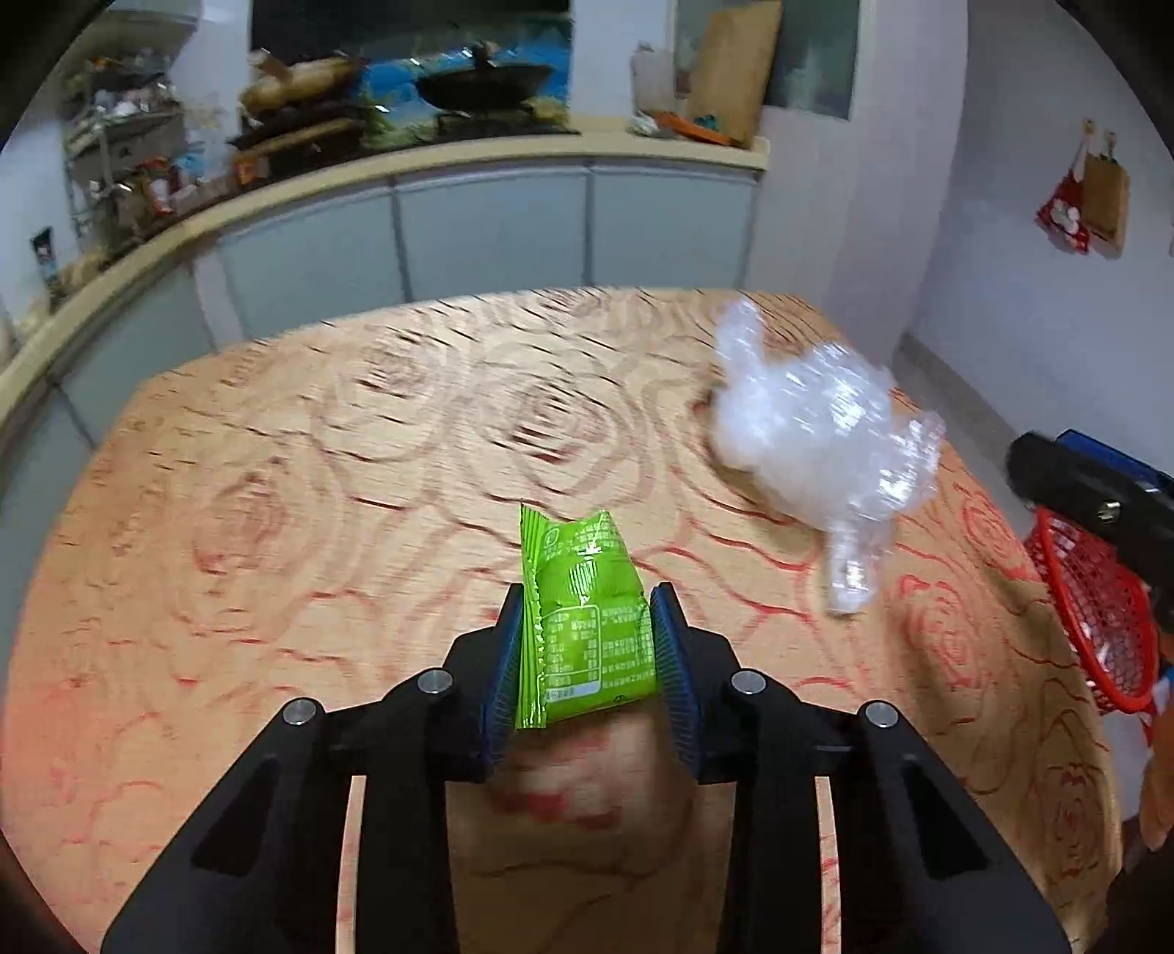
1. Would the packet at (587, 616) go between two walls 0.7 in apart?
No
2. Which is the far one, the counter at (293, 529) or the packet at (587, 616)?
The counter
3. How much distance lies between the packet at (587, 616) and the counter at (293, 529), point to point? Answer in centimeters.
15.1 cm
